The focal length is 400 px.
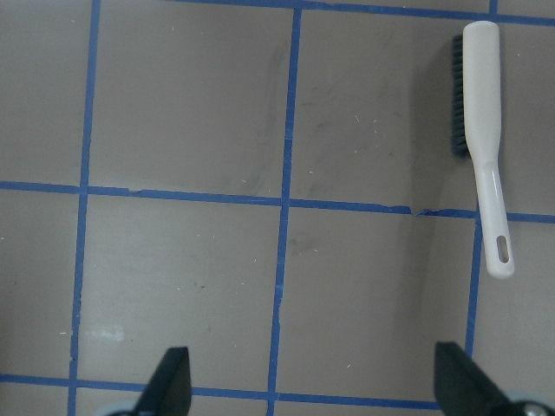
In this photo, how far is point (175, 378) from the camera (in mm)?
126

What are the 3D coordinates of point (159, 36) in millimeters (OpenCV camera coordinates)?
(-142, -206, 479)

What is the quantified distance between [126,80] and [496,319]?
535 mm

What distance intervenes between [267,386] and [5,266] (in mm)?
354

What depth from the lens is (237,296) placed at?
492 mm

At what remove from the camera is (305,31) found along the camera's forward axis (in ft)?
1.572

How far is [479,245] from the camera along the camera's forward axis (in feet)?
1.604

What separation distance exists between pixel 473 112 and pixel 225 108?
278 mm

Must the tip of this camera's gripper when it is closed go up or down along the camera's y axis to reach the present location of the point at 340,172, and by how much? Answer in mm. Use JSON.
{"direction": "up", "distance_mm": 103}

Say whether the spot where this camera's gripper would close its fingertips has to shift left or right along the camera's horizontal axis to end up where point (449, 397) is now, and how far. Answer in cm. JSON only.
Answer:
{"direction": "right", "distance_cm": 4.4}

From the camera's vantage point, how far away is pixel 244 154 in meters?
0.485

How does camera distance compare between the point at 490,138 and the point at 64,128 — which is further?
the point at 64,128

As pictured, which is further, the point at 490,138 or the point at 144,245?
the point at 144,245

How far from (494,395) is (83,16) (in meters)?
0.547

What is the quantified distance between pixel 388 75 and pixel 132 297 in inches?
16.16

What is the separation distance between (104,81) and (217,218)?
8.38 inches

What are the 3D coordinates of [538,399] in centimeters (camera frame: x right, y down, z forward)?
(32.2, 23.5, 49.5)

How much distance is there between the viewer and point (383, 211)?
488 millimetres

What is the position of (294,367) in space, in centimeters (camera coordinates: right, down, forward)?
(2.0, 19.4, 49.5)

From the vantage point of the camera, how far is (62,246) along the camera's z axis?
490 mm

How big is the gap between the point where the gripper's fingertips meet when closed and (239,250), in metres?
0.335

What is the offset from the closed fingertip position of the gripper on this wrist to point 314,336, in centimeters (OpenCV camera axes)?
(3.2, 9.8, 33.3)

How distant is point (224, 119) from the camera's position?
483 millimetres

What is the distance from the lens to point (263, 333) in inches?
19.42

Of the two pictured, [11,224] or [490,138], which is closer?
[490,138]
